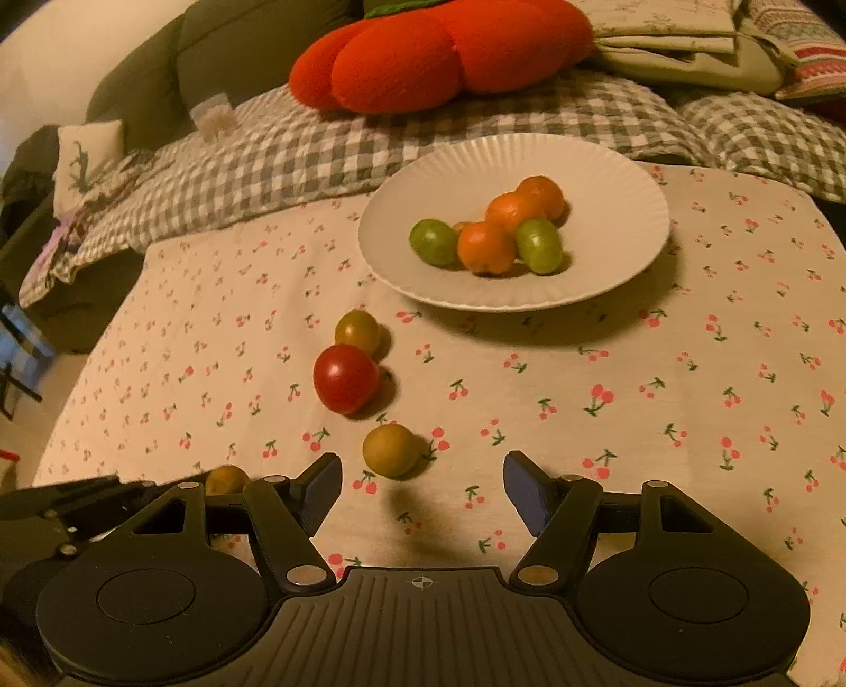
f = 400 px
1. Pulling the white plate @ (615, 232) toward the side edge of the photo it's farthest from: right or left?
left
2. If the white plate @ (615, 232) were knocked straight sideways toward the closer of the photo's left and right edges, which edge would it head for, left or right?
right
